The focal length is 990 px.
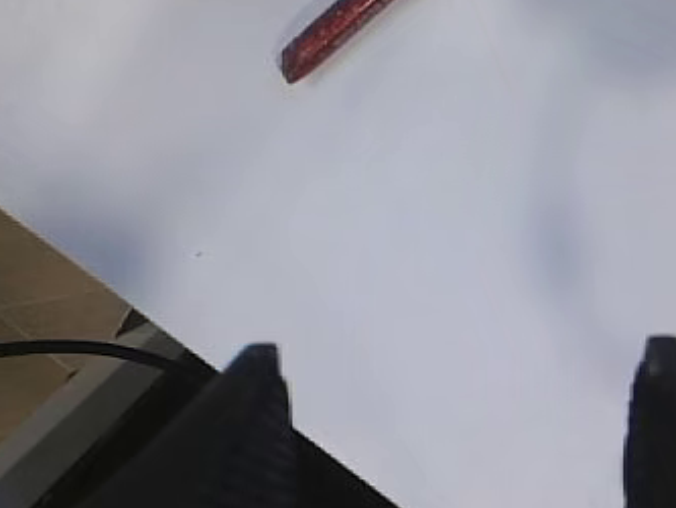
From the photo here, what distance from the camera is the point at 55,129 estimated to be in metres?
0.433

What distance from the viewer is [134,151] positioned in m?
0.422

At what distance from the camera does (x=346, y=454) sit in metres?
0.402

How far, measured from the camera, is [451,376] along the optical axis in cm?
38.5

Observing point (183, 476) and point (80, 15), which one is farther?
point (80, 15)

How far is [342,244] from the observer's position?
39.6 cm

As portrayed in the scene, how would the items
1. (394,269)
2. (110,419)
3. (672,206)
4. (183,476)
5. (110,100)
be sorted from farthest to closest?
(110,419)
(110,100)
(394,269)
(672,206)
(183,476)

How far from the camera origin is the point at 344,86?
390mm

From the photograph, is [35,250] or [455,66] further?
[35,250]

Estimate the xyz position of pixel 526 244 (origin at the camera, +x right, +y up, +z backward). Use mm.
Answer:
(71, 3, -372)

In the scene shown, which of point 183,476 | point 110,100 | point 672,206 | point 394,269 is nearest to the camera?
point 183,476

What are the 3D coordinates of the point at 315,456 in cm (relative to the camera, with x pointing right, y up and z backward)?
(-0.8, -8.3, -43.0)

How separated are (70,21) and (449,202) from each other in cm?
17.8

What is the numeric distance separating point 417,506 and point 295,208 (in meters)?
0.125

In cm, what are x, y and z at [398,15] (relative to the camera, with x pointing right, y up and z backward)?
(2.3, 9.2, -38.1)

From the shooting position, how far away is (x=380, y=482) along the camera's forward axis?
1.306 ft

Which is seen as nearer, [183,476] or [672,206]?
[183,476]

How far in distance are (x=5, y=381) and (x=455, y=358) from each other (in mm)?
1066

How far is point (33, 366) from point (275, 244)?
39.26 inches

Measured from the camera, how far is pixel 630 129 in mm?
356

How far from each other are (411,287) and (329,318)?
0.035 meters

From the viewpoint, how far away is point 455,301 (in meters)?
0.382

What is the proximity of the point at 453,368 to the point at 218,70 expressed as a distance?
5.98 inches
